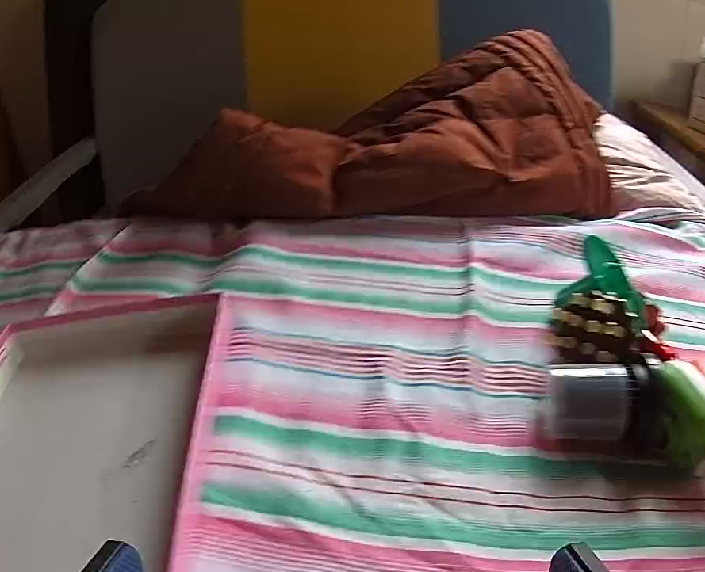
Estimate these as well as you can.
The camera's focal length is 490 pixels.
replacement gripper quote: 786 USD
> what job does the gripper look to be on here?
possibly sorting items into a tray
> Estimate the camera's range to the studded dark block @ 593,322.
0.269m.
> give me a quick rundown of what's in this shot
A bed with a striped pink, green and white sheet, a bunched rust-brown quilt at the back, a pink-edged pale tray at left and a cluster of small objects at right, including a grey cylinder and something green.
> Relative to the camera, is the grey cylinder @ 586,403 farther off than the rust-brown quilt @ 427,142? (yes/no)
No.
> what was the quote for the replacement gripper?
786 USD
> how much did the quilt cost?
Can't tell the quilt's price from a photo.
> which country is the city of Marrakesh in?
Morocco
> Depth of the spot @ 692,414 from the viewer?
0.211m.
